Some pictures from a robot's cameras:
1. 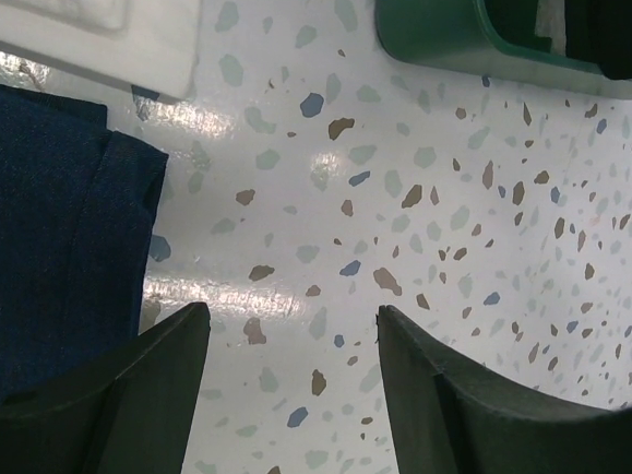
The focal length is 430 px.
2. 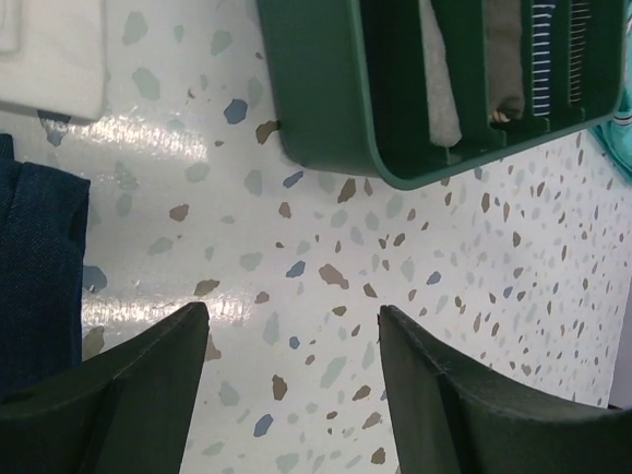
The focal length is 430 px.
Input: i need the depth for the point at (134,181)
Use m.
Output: 0.207 metres
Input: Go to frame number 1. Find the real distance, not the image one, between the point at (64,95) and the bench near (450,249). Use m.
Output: 0.259 metres
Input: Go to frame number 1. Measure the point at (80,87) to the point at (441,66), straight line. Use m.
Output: 0.197 metres
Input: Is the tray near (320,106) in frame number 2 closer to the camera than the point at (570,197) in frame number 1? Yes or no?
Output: yes
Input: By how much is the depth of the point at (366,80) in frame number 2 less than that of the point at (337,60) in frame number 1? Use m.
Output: 0.063 metres
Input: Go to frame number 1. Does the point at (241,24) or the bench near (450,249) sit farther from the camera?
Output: the bench near (450,249)
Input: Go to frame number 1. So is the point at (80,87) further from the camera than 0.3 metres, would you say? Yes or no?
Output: no
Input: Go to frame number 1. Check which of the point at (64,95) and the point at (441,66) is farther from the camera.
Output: the point at (441,66)
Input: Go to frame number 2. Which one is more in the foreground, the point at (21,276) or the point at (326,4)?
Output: the point at (21,276)
